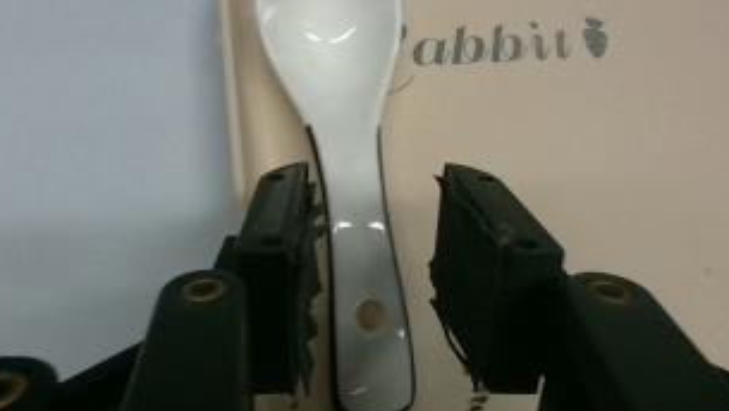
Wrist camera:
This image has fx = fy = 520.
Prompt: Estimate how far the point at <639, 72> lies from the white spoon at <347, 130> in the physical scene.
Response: 110 mm

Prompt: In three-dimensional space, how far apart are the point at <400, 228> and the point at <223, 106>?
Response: 67 mm

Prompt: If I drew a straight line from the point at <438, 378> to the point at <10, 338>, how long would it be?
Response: 96 mm

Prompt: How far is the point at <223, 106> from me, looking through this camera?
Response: 149 mm

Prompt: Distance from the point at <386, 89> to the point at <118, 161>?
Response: 75 mm

